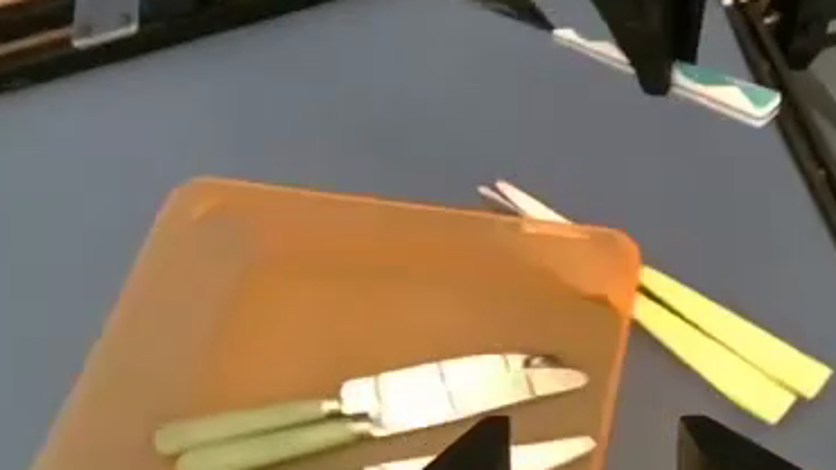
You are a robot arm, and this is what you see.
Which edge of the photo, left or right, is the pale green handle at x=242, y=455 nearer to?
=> left
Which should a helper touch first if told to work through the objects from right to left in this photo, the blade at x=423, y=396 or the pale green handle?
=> the blade
